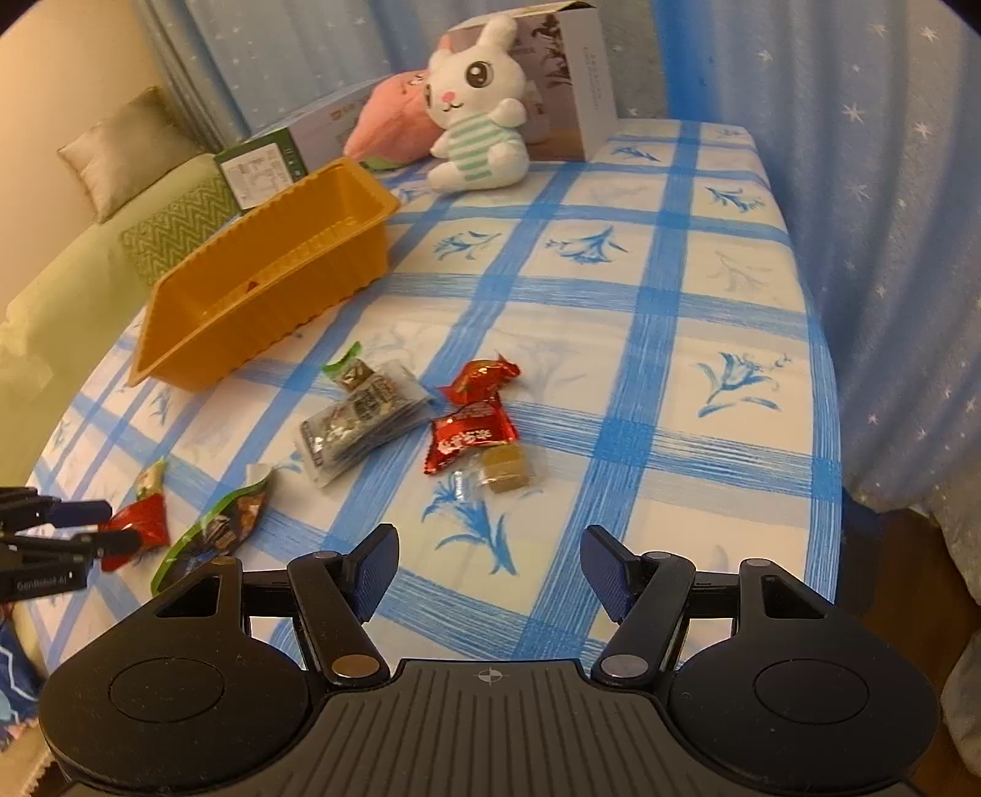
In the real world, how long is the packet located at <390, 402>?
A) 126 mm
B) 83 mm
B
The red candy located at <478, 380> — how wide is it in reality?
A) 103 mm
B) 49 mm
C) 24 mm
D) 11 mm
C
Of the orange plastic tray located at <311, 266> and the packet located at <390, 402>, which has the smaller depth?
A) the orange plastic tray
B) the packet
B
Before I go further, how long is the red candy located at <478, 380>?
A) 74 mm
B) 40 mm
B
